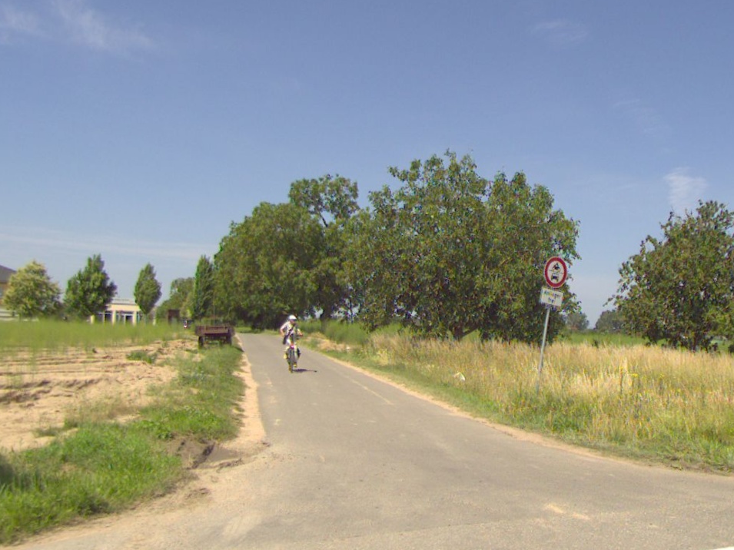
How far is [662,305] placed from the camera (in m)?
34.4

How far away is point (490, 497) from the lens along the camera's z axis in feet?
24.6

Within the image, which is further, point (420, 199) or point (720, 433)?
point (420, 199)

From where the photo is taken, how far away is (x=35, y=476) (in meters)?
7.03

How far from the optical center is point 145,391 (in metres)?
14.7

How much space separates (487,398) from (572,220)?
1509cm

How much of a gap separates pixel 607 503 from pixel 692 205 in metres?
33.3

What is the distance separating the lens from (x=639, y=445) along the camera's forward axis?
35.7 ft

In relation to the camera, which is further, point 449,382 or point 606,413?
point 449,382

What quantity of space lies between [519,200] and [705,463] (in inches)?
798

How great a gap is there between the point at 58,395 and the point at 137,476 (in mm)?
7195

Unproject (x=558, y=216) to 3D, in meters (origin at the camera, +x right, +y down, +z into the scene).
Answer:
(8.16, -2.42, 32.05)

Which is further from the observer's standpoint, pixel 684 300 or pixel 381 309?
pixel 684 300

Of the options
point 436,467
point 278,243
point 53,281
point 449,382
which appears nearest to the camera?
point 436,467

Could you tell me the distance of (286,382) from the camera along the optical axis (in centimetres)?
1970

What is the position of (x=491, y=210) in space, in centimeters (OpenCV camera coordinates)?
(536, -265, 3256)

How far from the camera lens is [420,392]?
1811 cm

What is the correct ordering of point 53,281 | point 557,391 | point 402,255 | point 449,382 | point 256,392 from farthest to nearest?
1. point 53,281
2. point 402,255
3. point 449,382
4. point 256,392
5. point 557,391

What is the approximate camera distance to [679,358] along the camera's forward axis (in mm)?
26492

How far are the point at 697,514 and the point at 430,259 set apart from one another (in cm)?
2379

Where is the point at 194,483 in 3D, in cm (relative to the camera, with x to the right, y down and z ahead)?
(-178, 208, 785)

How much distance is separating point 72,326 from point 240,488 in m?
24.0

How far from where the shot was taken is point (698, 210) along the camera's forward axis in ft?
120
